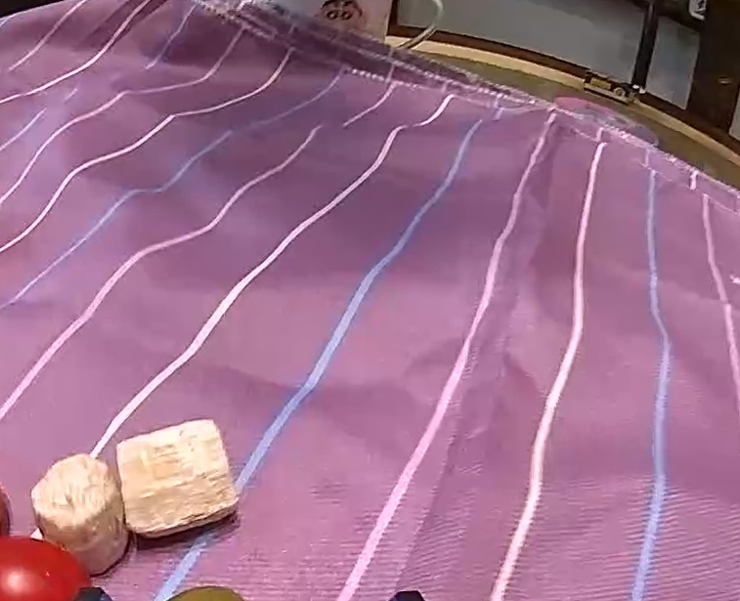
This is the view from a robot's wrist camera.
Work out how far the surface at (597, 585) is from the camera's viewpoint.
14.8 cm

How far off is the surface at (684, 400) from the surface at (317, 80)?
35.1 cm

distance camera the surface at (684, 400)
21.7 cm

Does the camera see the surface at (198, 519) at a greater distance than the surface at (248, 479)?
no

Tell me the distance from the viewpoint to the surface at (222, 68).
44.3 cm

In this image, is the surface at (590, 327) over 40 cm away from the camera?
no

From this vantage point, how far off is the surface at (317, 80)?
45.0 cm

What is the true 3D distance from the surface at (248, 479) to the surface at (597, 585)?
10.7 cm

